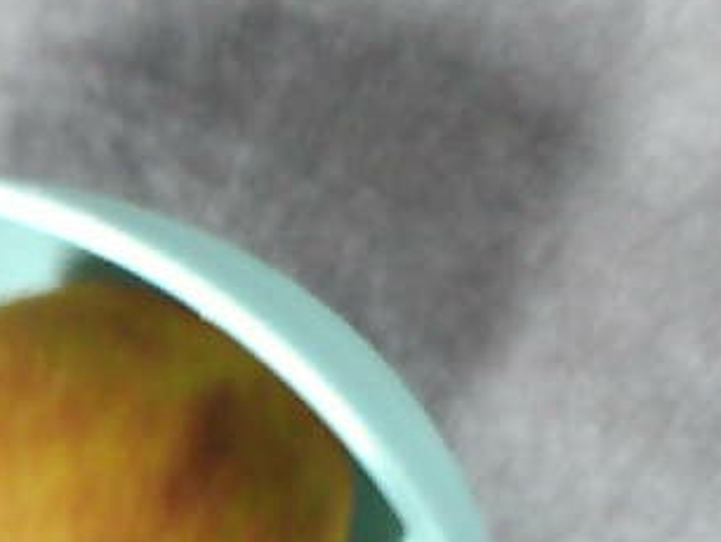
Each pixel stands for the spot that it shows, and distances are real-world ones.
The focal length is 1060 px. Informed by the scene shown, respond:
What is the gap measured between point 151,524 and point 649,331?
0.216 ft

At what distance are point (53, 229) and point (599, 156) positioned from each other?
0.068m

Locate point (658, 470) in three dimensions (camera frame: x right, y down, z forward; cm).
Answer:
(4.0, 2.7, 13.9)

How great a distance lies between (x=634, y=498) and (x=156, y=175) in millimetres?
79

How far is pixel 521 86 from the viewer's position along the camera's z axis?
0.439 ft

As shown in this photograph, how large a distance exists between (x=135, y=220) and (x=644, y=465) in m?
0.076

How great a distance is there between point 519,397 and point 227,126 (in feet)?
0.175

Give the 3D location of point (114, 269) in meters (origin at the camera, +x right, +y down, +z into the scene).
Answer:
(-0.030, 0.000, 0.136)

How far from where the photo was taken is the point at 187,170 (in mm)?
151

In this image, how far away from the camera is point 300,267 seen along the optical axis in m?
0.149

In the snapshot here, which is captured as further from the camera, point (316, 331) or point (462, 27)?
point (462, 27)

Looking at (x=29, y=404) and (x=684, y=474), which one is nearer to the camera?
(x=29, y=404)

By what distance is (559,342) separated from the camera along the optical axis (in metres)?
0.139

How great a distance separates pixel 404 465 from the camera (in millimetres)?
93

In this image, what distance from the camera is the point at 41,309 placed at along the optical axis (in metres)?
0.127

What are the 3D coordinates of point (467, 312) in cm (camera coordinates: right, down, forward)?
(1.4, 0.5, 14.2)

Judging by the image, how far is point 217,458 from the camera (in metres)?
0.118

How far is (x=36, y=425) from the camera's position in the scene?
117 mm

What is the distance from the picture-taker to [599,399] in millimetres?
139

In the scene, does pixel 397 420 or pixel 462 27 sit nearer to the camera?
pixel 397 420

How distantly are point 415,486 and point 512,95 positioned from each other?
0.199 ft
